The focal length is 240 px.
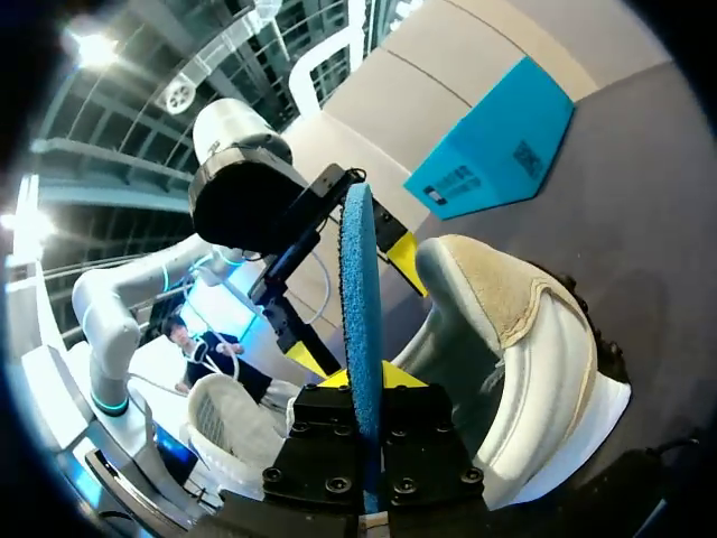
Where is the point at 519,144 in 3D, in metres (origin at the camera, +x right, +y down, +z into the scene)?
(0.196, -0.179, 0.238)

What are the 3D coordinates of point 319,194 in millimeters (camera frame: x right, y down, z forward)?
(-38, -57, 154)

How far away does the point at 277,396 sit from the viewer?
1.359 metres

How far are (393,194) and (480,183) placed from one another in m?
1.405

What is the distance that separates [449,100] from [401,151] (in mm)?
607

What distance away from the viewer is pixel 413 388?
0.278 feet

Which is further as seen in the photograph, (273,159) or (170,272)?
(170,272)

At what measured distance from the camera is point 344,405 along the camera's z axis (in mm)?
74

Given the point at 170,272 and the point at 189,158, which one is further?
the point at 189,158

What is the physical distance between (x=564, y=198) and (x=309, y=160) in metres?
1.646

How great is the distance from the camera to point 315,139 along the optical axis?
1541 millimetres

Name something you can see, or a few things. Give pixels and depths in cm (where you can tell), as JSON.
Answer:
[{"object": "black insole", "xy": [359, 291], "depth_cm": 6.7}, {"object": "beige shoe", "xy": [525, 325]}]

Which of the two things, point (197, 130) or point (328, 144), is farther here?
point (328, 144)

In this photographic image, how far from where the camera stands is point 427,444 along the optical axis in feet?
0.191

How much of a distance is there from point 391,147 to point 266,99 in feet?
14.324

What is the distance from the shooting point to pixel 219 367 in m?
1.268

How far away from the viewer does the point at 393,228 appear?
0.139 meters

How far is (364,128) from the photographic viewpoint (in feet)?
5.385
